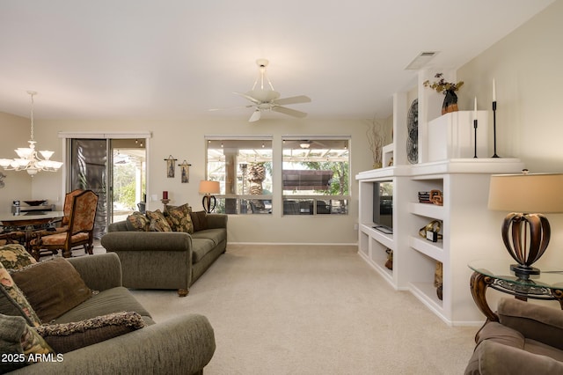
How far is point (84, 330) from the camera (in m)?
1.01
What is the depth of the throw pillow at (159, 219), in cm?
347.1
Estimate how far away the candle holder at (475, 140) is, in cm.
258.4
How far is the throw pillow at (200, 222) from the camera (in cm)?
471.9
